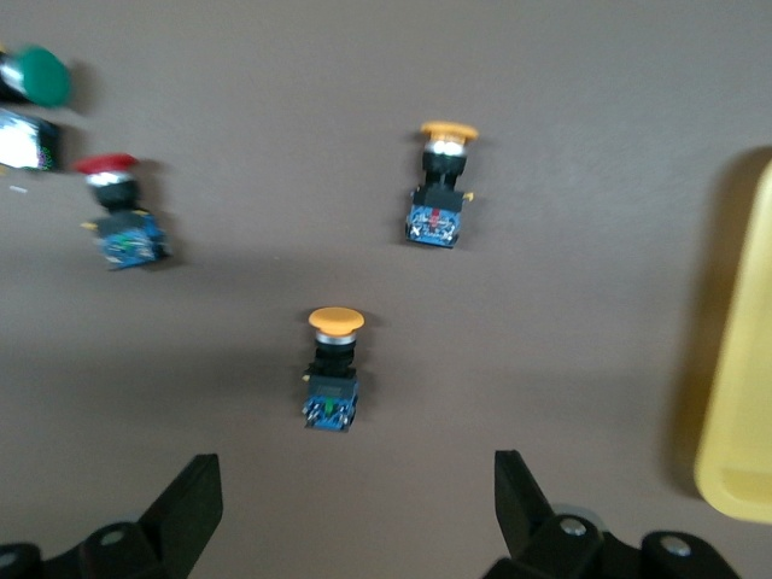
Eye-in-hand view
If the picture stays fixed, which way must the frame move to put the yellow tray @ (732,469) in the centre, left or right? right
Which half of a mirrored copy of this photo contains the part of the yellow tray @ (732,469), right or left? left
